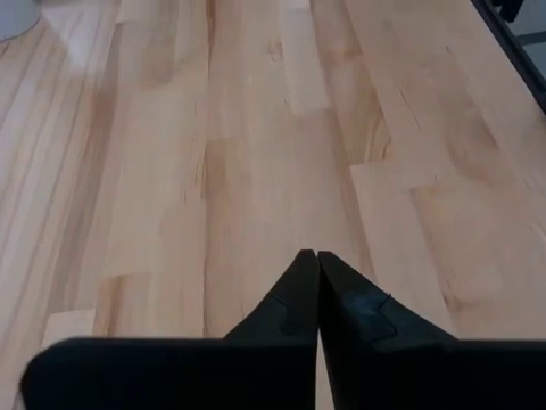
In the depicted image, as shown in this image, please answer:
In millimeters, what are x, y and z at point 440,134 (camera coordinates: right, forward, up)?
(163, 349, 68)

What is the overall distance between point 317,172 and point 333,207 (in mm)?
42

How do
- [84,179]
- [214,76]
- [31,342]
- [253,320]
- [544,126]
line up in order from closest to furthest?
[253,320] < [31,342] < [544,126] < [84,179] < [214,76]

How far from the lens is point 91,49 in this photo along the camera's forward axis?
20.23 inches

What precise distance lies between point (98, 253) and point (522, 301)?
35.2cm

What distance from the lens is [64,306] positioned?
0.316m

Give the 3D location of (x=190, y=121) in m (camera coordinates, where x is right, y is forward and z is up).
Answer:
(-0.090, 0.411, 0.092)

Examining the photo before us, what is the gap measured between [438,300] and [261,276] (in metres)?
0.139

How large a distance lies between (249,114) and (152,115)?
113 mm

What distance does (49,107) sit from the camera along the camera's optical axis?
461mm

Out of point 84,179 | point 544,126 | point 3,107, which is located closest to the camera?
point 544,126

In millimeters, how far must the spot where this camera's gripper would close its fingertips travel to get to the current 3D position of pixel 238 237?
221

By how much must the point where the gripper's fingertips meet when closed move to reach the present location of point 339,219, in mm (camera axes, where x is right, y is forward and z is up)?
(43, 211, 8)

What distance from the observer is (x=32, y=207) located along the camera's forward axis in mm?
379

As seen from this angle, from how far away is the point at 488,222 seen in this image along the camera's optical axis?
0.296 meters

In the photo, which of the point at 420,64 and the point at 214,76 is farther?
the point at 214,76

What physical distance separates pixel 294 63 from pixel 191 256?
0.260 meters

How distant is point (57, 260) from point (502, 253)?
1.254 ft

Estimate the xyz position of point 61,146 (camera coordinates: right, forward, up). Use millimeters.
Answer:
(-236, 420, 66)

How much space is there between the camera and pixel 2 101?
0.480 meters

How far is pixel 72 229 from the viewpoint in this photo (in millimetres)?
358

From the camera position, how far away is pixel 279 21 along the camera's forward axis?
0.485 metres

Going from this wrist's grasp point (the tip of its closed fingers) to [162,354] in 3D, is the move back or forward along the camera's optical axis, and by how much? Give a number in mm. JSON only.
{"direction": "back", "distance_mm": 74}

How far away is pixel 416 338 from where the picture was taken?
0.059 meters

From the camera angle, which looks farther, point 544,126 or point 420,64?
point 420,64

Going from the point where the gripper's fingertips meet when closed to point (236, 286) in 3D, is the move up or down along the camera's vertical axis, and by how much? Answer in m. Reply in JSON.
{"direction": "down", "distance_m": 0.046}

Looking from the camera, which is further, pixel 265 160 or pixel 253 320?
pixel 265 160
